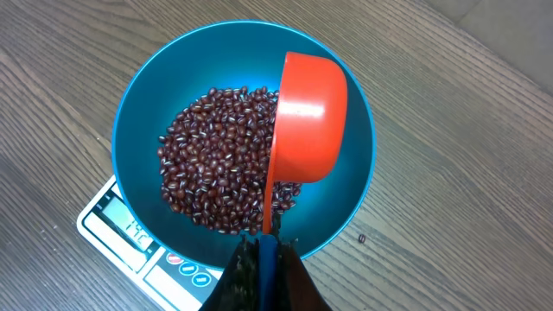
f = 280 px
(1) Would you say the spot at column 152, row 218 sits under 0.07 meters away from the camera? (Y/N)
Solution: N
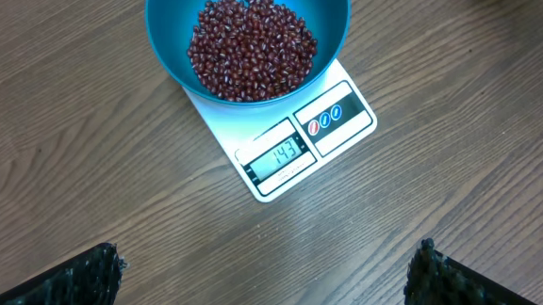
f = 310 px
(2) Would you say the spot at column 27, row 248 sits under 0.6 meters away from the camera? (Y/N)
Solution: Y
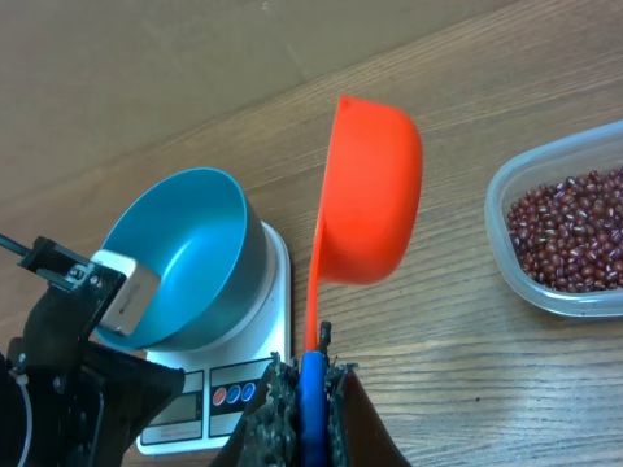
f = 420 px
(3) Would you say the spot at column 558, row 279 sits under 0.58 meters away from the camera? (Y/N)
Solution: Y
